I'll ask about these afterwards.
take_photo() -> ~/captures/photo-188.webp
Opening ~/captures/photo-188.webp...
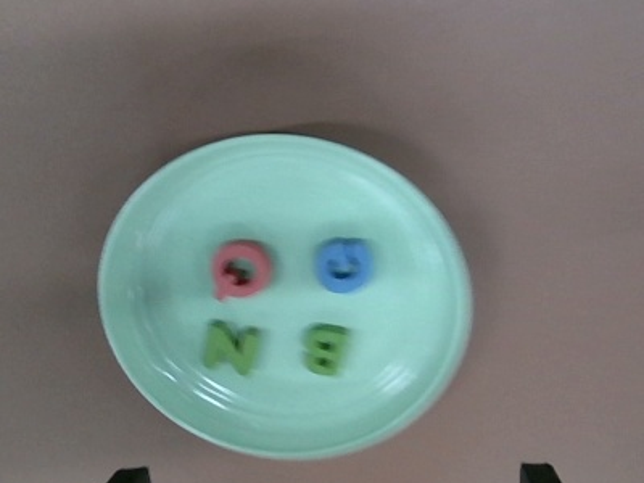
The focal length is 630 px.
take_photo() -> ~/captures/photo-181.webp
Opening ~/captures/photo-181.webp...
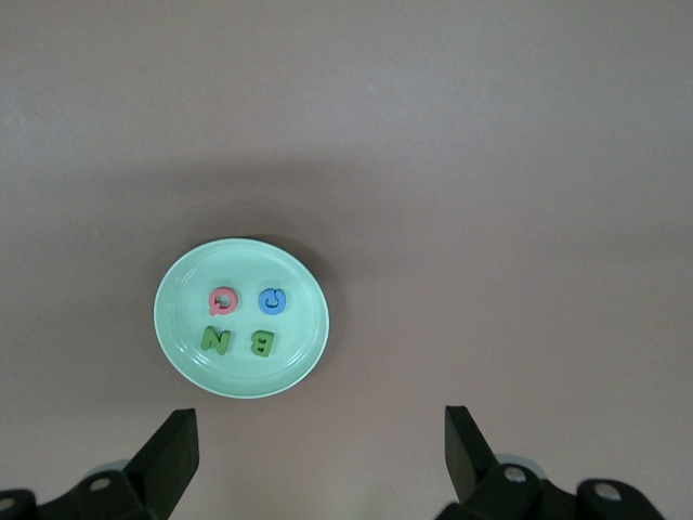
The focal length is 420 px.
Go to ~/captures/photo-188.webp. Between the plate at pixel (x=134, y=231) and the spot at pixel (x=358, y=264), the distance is 119mm.
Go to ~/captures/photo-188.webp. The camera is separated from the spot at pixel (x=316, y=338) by 363mm.
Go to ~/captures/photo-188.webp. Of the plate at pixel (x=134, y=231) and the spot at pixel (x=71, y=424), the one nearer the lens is the plate at pixel (x=134, y=231).
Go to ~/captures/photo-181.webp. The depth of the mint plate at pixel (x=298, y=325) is 503mm.
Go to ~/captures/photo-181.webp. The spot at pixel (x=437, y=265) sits 491mm from the camera.
